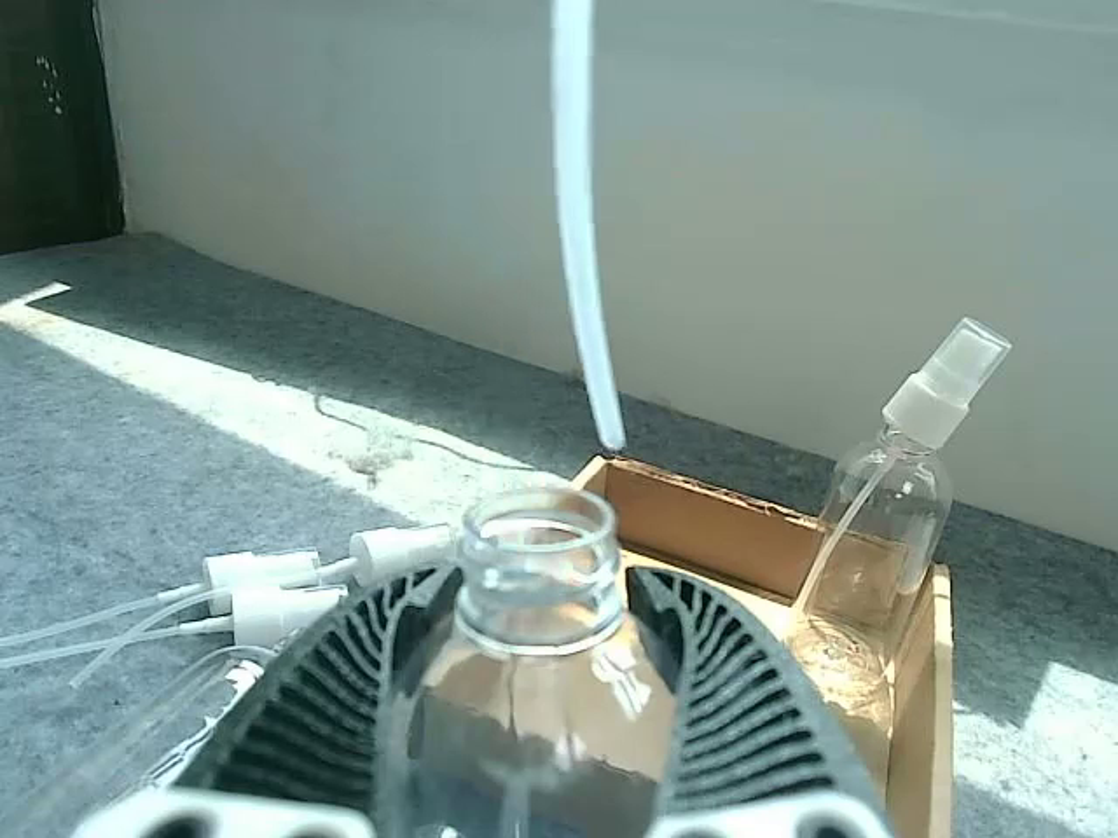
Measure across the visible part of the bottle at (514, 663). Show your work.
Real size ≈ 3.5 cm
Edge pixels: (406, 663), (671, 663)
Size in pixels = 671 - 406 = 265 px
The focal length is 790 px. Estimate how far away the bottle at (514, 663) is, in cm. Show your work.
Distance = focal length × real size / size in pixels = 790 × 3.5 / 265 = 10.4 cm
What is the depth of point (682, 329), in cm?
48.7
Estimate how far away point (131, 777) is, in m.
0.239
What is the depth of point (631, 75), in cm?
44.7
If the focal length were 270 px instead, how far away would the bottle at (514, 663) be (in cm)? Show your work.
Distance = focal length × real size / size in pixels = 270 × 3.5 / 265 = 3.6 cm
